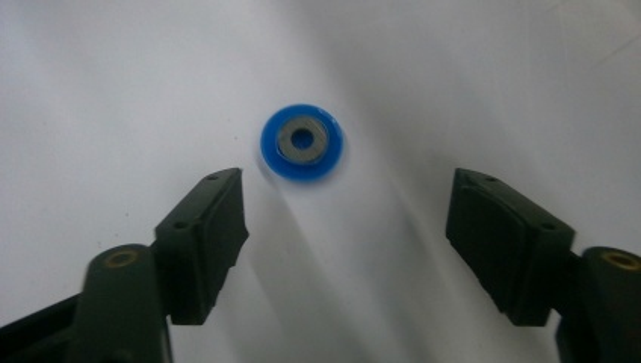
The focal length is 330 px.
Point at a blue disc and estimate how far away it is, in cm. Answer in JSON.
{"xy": [310, 170], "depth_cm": 11.8}
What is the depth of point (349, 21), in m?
0.139
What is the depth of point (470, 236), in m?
0.086
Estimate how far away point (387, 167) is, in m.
0.124
